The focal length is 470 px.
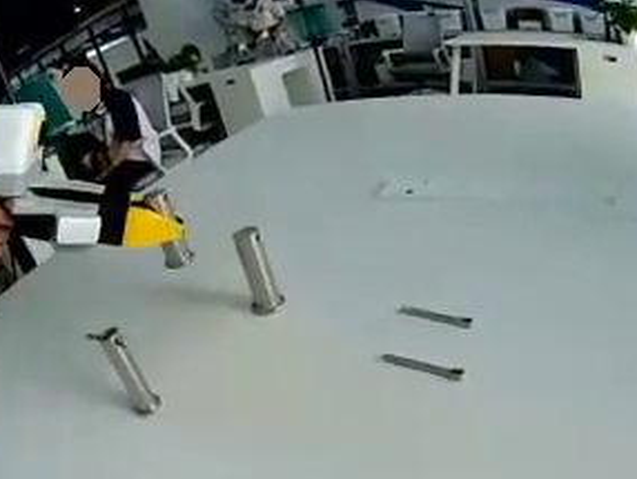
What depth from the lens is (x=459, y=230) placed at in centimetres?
42.0

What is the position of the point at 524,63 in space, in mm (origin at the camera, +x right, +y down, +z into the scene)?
(2261, -1992, 4517)

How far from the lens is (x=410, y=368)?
0.897 feet

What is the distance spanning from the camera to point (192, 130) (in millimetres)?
3777

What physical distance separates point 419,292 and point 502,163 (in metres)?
0.303

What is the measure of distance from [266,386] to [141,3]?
6310mm

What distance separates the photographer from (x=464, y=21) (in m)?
4.811

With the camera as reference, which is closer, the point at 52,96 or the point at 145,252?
the point at 145,252

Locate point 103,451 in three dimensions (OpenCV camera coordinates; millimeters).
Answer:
(-132, 129, 249)

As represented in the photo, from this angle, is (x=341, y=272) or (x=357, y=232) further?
(x=357, y=232)

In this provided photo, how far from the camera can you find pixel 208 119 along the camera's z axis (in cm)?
385.3

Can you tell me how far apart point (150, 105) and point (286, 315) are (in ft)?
8.763

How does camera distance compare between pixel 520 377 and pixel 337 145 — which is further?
pixel 337 145

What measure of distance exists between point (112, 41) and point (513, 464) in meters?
6.287

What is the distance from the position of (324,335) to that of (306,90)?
4016 mm

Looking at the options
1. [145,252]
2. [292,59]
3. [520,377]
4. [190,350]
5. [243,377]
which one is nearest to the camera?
[520,377]

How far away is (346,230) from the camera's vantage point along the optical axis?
1.511 feet

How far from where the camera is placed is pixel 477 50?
4.649 meters

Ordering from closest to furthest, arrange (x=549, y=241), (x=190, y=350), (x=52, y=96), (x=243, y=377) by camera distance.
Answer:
(x=243, y=377) < (x=190, y=350) < (x=549, y=241) < (x=52, y=96)

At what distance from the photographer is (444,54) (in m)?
4.630

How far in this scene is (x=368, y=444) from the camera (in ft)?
0.744

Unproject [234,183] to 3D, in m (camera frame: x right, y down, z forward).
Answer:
(-0.118, -0.083, 0.684)

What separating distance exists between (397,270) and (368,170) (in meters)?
0.262
